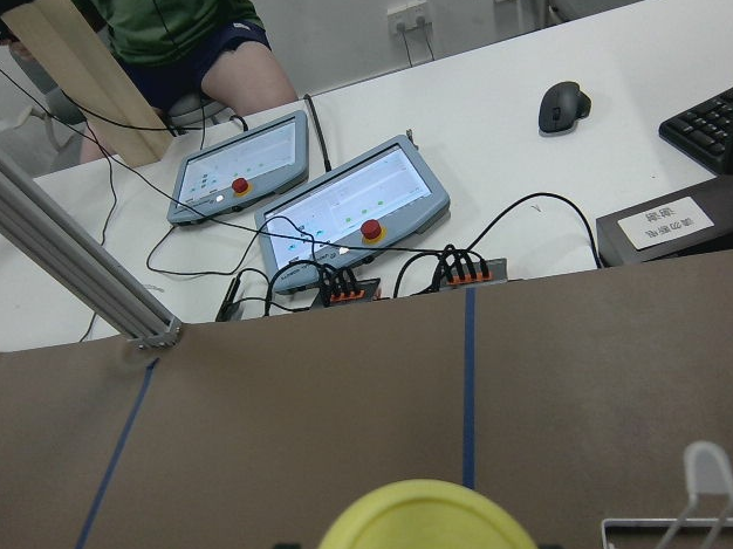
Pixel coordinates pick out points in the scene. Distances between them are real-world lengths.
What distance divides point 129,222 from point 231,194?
28.7 centimetres

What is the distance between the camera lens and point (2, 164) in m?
0.497

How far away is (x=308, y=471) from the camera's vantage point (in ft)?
1.668

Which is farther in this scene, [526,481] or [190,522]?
[190,522]

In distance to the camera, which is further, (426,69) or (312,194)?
(426,69)

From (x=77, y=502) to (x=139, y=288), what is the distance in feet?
0.786

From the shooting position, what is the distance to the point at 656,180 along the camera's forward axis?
2.322ft

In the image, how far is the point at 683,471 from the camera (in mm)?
396

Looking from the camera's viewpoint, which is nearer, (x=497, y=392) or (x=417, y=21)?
(x=497, y=392)

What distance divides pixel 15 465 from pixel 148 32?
3.776 feet

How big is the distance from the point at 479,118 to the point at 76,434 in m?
0.763

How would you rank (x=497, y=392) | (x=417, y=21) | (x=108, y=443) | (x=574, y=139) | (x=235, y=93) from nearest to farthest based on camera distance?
(x=497, y=392)
(x=108, y=443)
(x=574, y=139)
(x=235, y=93)
(x=417, y=21)

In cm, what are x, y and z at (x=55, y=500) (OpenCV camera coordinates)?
(-34.3, 25.0, 59.9)

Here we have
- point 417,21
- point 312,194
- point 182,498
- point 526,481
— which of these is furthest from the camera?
point 417,21

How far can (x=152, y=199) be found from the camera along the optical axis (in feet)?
3.849

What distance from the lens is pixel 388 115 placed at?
3.418ft

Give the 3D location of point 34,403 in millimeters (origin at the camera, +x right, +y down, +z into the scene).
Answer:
(-440, 171, 719)

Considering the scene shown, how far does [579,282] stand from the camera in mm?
530

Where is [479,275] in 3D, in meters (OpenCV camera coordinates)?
(0.140, 0.001, 0.672)

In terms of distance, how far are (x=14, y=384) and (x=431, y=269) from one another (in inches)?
23.75

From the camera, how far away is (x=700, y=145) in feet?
2.291

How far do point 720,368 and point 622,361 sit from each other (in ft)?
0.237

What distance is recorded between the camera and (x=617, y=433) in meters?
0.430
